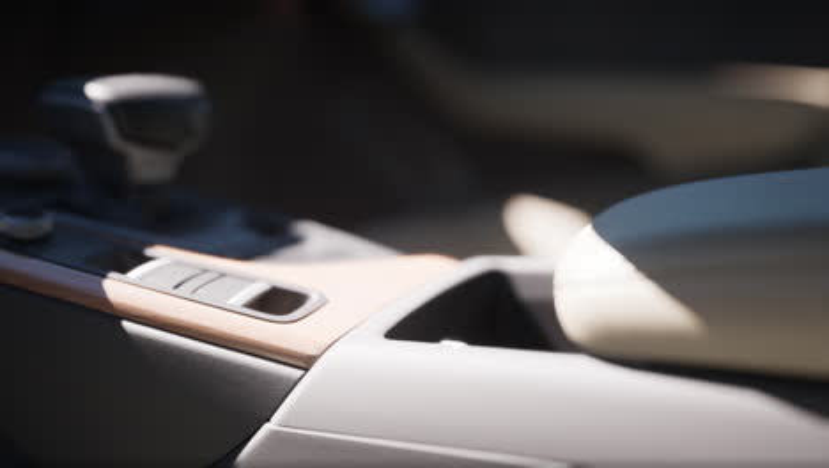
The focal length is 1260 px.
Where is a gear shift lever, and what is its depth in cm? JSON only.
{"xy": [128, 126], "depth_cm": 64.8}
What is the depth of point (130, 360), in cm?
54.3
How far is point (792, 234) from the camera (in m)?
0.458
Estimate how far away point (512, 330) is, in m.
0.598
